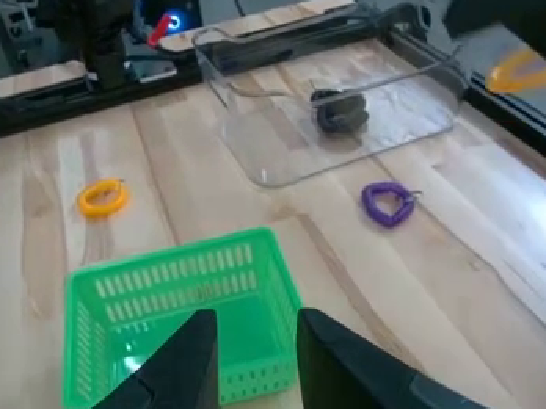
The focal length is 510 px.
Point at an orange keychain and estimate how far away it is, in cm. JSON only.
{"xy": [107, 191], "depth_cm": 52.9}
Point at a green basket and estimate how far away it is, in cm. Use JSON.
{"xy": [135, 296], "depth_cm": 38.7}
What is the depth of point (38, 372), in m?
0.380
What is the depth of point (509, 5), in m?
0.274
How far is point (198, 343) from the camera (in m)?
0.086
